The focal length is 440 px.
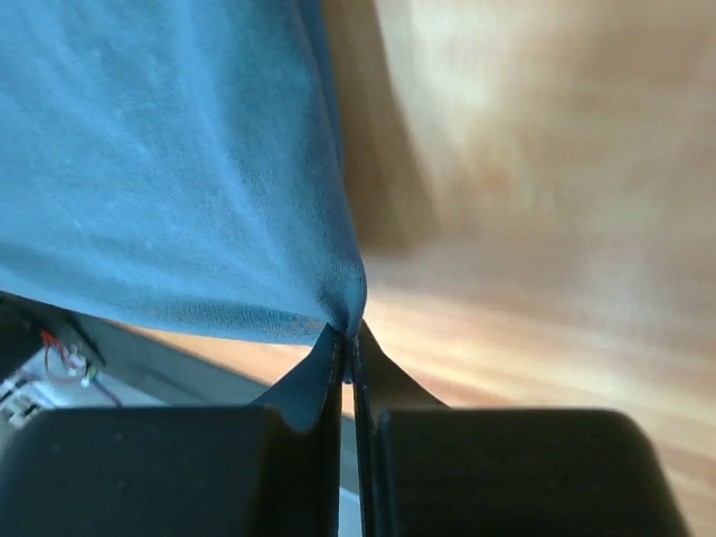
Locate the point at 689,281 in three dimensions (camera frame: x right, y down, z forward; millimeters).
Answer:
(85, 4, 108)

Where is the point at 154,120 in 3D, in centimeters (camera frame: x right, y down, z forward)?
(-6.4, -4.8, 14.0)

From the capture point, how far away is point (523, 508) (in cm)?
2.9

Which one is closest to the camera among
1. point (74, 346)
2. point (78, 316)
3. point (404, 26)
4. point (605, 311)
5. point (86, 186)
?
point (404, 26)

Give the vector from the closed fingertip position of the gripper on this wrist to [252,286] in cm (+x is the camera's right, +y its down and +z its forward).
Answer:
(-3.8, -1.2, 2.0)

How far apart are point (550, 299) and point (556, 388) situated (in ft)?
0.149

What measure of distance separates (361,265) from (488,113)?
0.192ft

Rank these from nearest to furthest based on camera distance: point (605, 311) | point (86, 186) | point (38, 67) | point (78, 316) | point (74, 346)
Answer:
point (605, 311) < point (38, 67) < point (86, 186) < point (78, 316) < point (74, 346)

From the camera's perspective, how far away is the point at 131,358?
0.394m

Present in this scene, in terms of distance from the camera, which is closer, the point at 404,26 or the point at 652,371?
the point at 404,26

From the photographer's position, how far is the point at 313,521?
2.39 inches

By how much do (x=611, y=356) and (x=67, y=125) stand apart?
0.206 meters

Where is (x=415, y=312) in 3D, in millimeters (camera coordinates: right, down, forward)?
(24, 18, 167)

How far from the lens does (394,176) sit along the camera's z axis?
0.129 meters

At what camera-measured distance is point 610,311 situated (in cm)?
12.5

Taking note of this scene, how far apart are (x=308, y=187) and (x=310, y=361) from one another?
5.1 centimetres

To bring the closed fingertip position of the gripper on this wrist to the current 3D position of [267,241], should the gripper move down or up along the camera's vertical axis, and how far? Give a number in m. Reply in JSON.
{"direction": "up", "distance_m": 0.029}

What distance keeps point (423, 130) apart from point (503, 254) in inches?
1.74

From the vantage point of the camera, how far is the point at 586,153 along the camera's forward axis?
9.9 centimetres

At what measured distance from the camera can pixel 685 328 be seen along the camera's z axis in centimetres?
11.7

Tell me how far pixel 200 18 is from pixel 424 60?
0.057 m

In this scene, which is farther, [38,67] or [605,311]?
[38,67]

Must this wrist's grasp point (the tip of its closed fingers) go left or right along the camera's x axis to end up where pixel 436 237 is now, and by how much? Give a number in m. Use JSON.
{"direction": "right", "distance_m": 0.028}

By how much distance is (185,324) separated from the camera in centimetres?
19.9

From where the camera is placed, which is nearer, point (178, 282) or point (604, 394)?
point (604, 394)

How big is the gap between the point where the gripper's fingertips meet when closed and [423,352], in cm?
4.8

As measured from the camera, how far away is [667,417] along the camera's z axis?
0.142 metres
